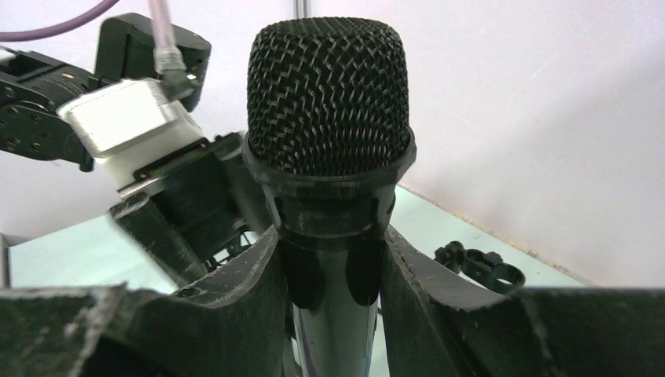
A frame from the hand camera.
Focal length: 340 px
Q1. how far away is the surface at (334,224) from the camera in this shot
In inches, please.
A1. Roughly 3.6in from the viewpoint.

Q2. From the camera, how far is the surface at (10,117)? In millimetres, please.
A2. It's 227mm away.

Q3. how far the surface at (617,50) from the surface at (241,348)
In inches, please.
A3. About 22.4in apart.

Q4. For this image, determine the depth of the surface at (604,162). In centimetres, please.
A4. Roughly 48.2cm.

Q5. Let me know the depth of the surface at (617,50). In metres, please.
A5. Approximately 0.430m.

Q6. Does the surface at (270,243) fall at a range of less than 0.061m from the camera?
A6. No.

